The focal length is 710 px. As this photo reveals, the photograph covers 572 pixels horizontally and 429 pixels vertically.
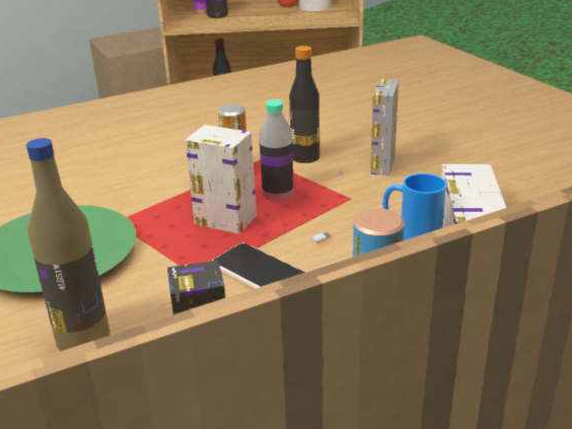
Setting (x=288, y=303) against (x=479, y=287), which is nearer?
(x=288, y=303)

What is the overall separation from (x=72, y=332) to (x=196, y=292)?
19.6 cm

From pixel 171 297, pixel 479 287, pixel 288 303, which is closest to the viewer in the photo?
pixel 288 303

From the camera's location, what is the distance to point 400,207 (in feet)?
4.239

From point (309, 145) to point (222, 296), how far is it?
61.0cm

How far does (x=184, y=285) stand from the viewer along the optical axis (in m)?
0.893

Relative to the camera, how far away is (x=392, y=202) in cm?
130.9

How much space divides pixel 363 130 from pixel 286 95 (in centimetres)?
28.8

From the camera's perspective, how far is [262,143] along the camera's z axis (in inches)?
50.31

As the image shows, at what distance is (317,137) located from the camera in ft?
4.746

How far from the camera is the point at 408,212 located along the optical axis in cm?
113.1

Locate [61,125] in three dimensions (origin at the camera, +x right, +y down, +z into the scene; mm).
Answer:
(-534, -212, 1682)

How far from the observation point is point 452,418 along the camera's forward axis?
734 mm

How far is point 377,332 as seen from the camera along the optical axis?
620mm

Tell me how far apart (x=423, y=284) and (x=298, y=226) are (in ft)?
2.081

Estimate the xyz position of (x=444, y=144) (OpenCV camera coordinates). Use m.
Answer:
(0.337, -0.148, 1.517)
